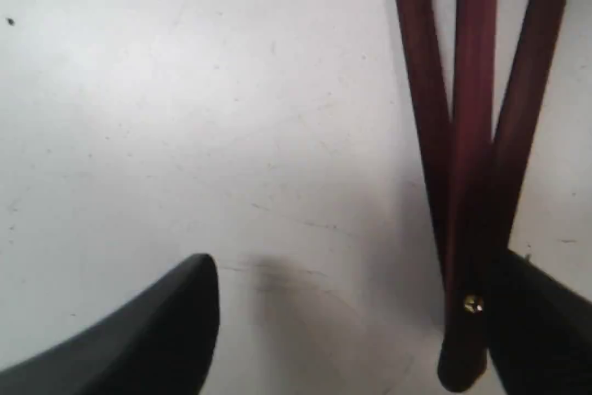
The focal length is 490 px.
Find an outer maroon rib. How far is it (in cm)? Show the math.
Position in the image: (420, 43)
Opposite edges: (418, 137), (450, 132)
Apparent size = √((450 - 418)² + (137 - 132)²) = 32 px
True size ≈ 1.0 cm
Distance = focal length · true size / apparent size = 490 · 1.0 / 32 = 15.3 cm
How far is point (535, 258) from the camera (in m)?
0.164
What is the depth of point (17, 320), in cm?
14.3
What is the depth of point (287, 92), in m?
0.147
